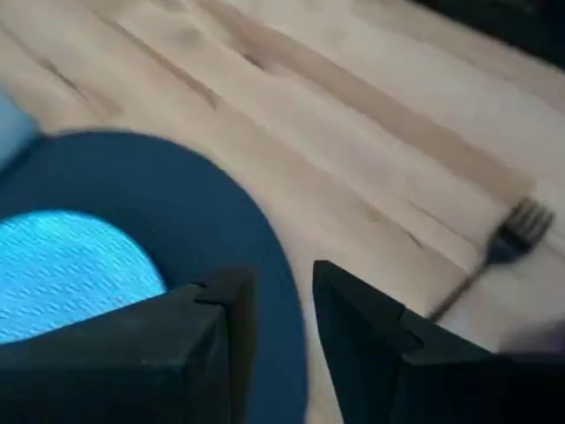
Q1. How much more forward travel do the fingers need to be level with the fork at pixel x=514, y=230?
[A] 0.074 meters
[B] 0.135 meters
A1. [B] 0.135 meters

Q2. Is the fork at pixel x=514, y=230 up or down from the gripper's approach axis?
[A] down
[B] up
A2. [A] down

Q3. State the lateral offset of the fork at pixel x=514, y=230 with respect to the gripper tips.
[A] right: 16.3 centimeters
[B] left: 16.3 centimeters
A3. [A] right: 16.3 centimeters

